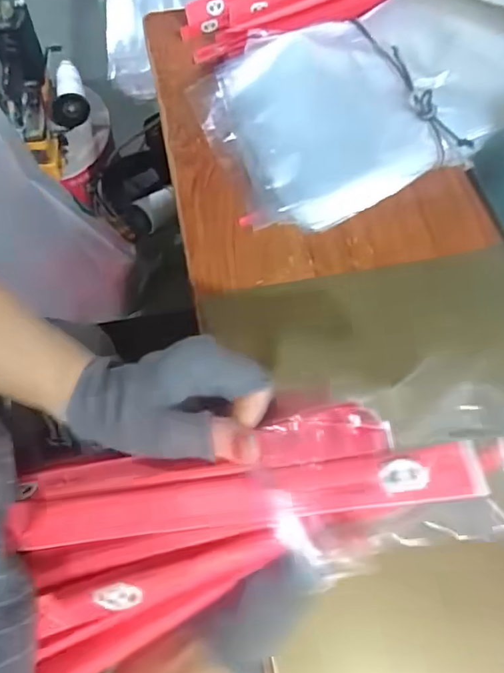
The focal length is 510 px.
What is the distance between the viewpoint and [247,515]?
0.838ft

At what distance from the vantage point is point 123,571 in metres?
0.255

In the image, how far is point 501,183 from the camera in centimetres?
53.2

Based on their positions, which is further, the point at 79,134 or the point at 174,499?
the point at 79,134

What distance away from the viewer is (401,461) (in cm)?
25.2

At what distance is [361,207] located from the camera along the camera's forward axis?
529 mm

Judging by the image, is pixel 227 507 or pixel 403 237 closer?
pixel 227 507

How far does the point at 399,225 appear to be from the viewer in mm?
565

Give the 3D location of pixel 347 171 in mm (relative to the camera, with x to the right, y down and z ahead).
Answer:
(89, -163, 511)

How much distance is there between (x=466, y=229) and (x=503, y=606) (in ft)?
1.307

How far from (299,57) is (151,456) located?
45.4cm

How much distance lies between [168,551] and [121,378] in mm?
97

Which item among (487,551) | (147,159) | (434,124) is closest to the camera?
(434,124)

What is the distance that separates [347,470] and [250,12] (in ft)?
1.771

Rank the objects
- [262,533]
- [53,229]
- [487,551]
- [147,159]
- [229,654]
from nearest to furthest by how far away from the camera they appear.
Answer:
[262,533] < [229,654] < [487,551] < [53,229] < [147,159]

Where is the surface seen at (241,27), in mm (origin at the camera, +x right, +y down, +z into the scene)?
(-16, -355, 579)

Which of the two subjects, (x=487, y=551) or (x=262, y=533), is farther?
(x=487, y=551)

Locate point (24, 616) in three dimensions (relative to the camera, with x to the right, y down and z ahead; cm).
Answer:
(-10.7, 13.0, 23.1)

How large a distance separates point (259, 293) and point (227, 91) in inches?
8.77

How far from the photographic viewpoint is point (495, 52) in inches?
21.39

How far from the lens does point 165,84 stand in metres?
0.598

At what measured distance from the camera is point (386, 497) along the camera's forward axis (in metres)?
0.251

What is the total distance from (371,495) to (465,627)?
42.0 centimetres
